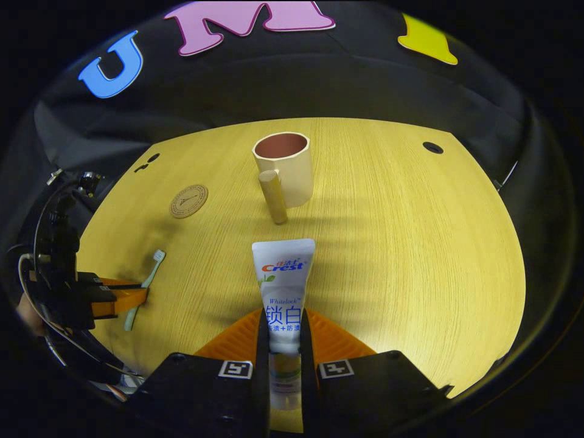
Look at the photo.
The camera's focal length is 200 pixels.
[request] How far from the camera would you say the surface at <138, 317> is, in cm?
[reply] 20.8 cm.
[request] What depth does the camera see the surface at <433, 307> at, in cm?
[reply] 17.1 cm.
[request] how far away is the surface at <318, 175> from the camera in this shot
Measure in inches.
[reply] 13.4 in.
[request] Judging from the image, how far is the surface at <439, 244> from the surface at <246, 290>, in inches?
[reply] 10.9 in.
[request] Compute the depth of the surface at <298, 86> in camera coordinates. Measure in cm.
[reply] 38.7 cm.
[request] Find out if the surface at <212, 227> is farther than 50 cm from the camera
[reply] No.
